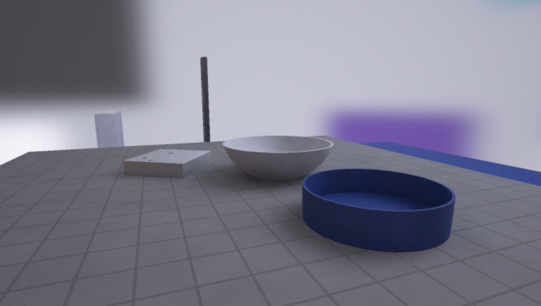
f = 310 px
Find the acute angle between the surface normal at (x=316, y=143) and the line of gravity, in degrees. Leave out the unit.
68
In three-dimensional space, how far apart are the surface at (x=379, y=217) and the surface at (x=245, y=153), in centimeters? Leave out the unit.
21
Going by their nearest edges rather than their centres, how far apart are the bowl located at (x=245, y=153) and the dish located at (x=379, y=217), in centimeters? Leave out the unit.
5
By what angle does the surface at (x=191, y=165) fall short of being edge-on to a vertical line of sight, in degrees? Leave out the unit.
0
